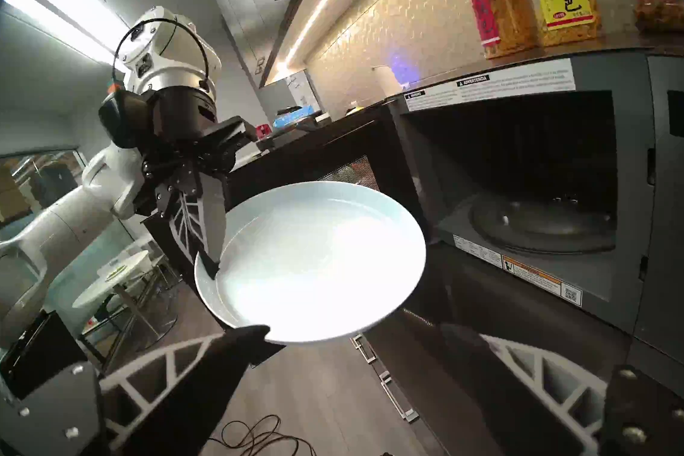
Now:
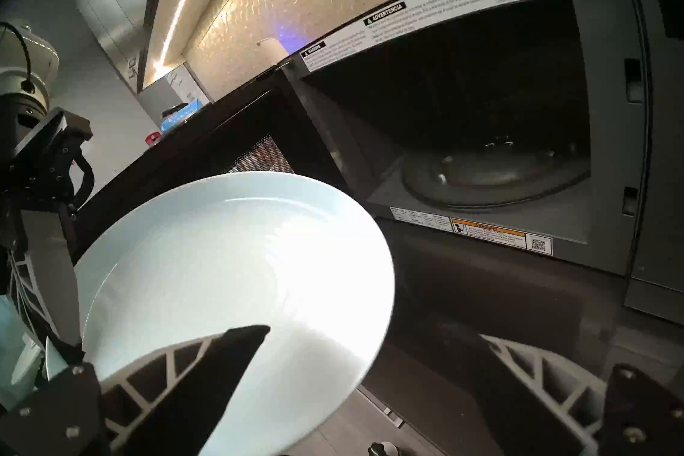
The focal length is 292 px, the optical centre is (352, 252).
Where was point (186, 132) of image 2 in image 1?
[303, 143]
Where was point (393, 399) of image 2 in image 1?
[409, 388]
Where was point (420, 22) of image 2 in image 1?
[498, 92]
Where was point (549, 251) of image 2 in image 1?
[578, 302]
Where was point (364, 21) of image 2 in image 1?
[456, 83]
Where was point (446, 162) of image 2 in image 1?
[513, 207]
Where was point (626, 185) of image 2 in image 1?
[643, 254]
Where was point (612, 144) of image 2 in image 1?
[633, 216]
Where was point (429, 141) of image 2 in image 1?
[505, 184]
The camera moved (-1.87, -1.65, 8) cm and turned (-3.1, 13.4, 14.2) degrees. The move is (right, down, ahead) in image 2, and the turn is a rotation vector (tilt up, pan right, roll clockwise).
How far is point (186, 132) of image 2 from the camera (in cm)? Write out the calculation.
In image 1: (303, 143)
Lens distortion: too large to triangulate
Estimated depth: about 31.8 cm
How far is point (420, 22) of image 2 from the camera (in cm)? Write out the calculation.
In image 1: (498, 92)
Lens distortion: too large to triangulate
Estimated depth: about 22.5 cm
